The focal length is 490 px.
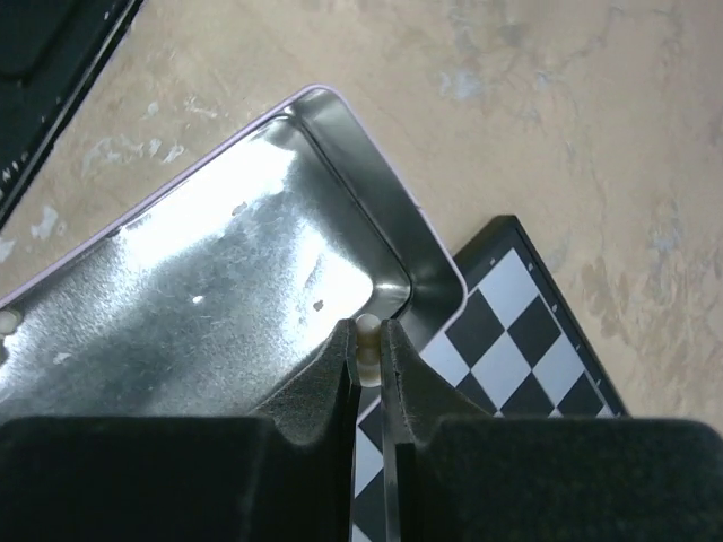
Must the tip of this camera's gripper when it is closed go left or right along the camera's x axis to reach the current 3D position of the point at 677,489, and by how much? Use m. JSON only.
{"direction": "right", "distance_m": 0.018}

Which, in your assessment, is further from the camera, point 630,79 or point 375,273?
point 630,79

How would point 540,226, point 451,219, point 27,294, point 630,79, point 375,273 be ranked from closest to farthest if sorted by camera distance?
point 27,294, point 375,273, point 451,219, point 540,226, point 630,79

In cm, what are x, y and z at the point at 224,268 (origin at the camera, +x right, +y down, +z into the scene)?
(-6.0, -0.1, 21.8)

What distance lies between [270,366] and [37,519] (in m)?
0.201

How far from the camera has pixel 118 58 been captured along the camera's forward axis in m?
0.201

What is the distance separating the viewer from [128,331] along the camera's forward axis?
0.661ft

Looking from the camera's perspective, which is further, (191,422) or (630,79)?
(630,79)

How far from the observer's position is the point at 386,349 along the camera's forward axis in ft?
0.376

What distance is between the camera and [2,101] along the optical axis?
0.182m

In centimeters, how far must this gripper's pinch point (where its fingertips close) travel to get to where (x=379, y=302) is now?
10.1

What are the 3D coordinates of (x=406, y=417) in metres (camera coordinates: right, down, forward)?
(0.007, 0.023, 0.075)

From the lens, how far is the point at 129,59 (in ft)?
0.666

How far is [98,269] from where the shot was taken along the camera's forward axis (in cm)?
19.6

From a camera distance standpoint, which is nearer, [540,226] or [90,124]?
[90,124]

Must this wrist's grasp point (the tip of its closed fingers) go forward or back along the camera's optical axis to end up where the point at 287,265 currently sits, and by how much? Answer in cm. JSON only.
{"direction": "forward", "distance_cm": 8.1}

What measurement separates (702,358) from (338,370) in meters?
0.402

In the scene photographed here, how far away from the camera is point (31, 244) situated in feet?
0.622

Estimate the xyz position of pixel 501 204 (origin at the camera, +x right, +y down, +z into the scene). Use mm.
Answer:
(83, -39, 290)

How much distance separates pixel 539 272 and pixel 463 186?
2.61 inches

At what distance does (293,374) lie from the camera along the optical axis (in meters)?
0.232

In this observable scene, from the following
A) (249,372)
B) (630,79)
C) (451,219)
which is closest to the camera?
(249,372)

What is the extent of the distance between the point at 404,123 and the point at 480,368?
0.137 meters

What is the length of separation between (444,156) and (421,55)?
5.4 cm

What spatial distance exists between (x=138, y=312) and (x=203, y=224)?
45mm

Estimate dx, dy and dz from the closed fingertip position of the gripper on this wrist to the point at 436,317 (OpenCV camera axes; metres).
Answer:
(0.033, 0.004, 0.077)

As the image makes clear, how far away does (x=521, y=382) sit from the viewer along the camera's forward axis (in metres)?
0.277
